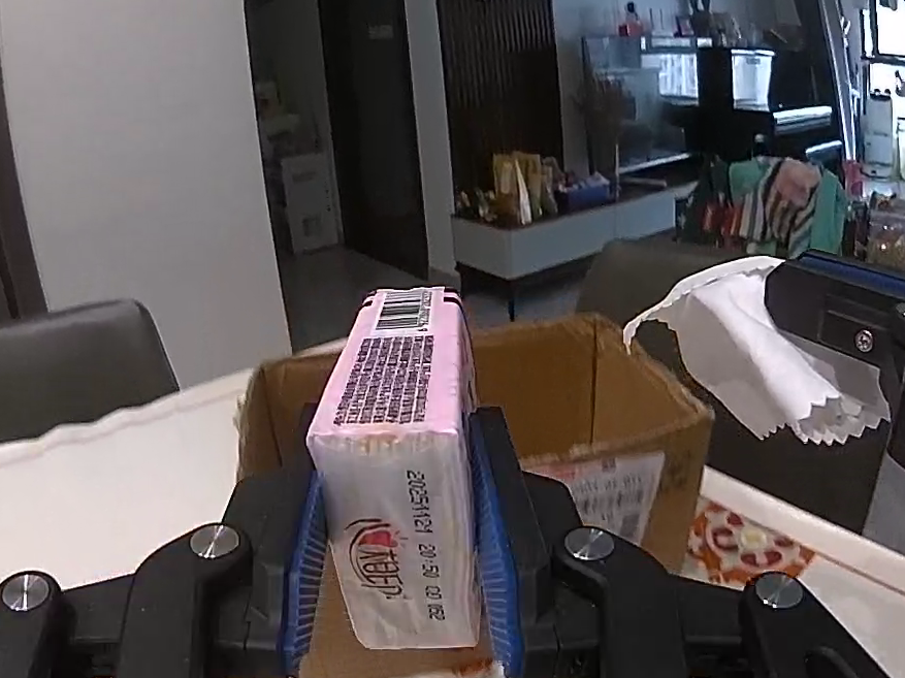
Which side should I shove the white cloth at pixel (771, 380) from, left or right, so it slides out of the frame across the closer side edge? left
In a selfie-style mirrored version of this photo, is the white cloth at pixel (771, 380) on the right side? no
